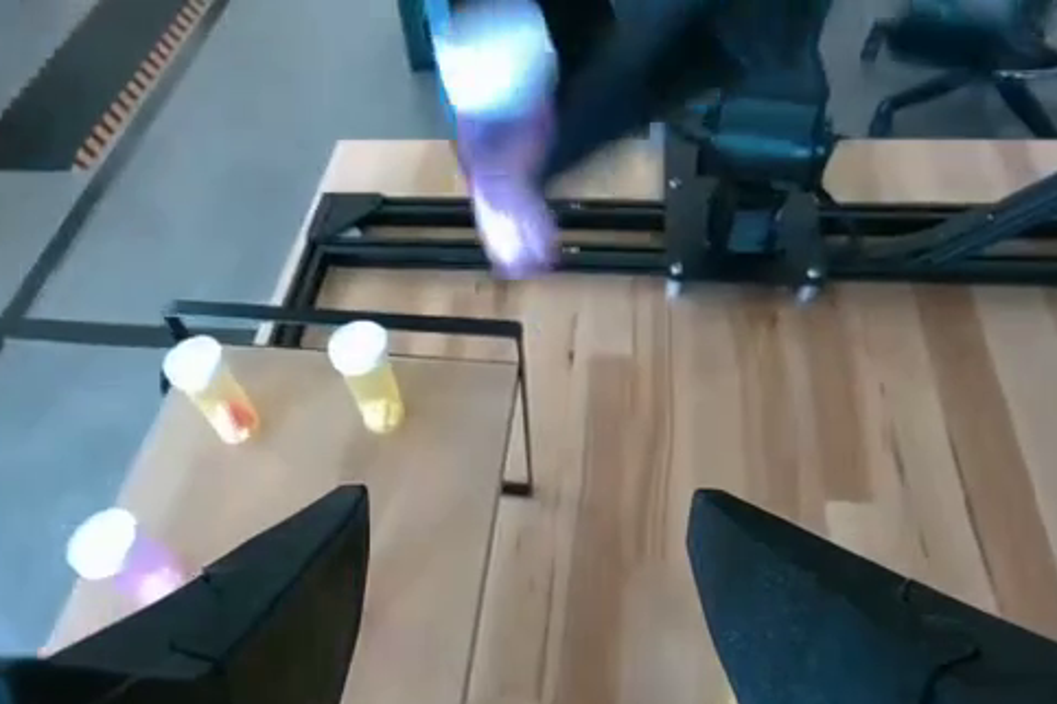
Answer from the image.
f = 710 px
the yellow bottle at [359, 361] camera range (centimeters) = 32.2
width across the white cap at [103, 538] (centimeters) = 2.4
